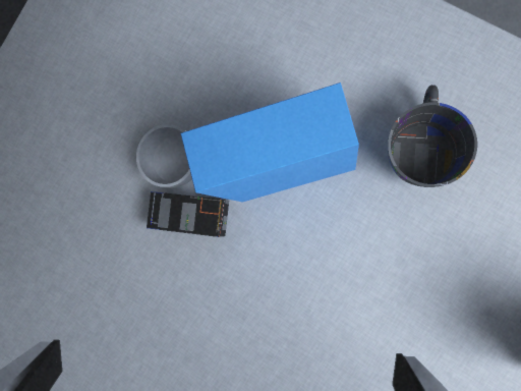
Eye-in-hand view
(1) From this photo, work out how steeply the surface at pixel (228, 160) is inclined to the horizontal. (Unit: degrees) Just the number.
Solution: 0
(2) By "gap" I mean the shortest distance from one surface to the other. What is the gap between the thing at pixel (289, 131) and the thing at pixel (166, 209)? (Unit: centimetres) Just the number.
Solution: 1.6
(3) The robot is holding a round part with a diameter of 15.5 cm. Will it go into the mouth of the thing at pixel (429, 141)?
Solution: No
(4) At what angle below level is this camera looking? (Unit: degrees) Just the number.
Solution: 79
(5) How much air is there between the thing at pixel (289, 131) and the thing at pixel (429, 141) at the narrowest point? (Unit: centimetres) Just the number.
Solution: 3.5
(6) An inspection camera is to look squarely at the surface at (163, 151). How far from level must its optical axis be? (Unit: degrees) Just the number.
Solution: 90
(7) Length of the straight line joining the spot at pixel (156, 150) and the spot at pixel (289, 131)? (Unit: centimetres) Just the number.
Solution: 27.6
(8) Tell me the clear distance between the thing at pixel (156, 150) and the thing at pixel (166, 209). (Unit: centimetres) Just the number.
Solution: 0.7
